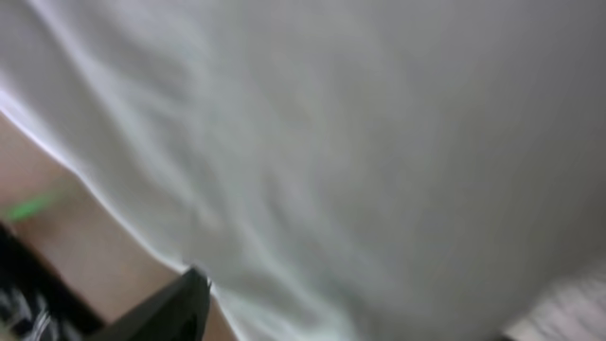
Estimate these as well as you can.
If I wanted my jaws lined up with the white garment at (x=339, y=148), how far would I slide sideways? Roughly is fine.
About 1 cm right, I think.
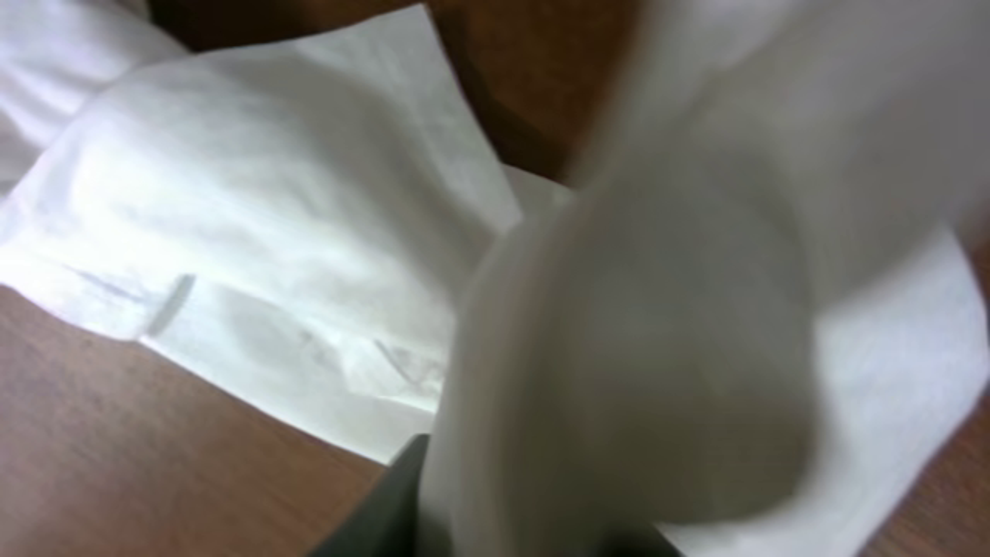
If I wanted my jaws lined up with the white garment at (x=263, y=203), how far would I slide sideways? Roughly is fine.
About 7 cm left, I think.
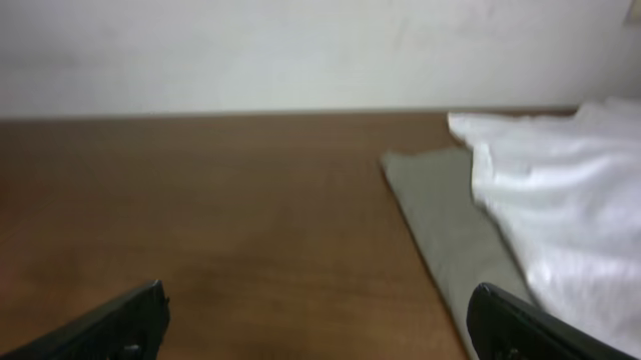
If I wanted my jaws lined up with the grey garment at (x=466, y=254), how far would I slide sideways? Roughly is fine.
About 14 cm right, I think.
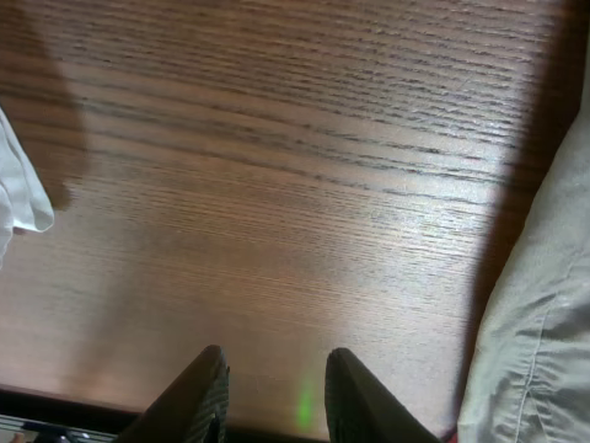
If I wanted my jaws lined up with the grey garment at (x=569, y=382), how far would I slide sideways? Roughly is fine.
About 15 cm right, I think.
